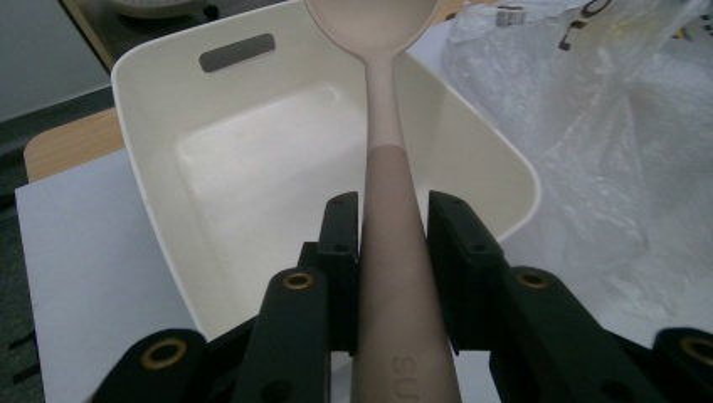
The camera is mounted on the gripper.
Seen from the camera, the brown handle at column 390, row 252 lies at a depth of 82 millimetres.
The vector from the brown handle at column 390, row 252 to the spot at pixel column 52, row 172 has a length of 414 millimetres.
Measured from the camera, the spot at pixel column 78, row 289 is 269 millimetres away.
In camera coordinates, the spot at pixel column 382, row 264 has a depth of 80 millimetres.
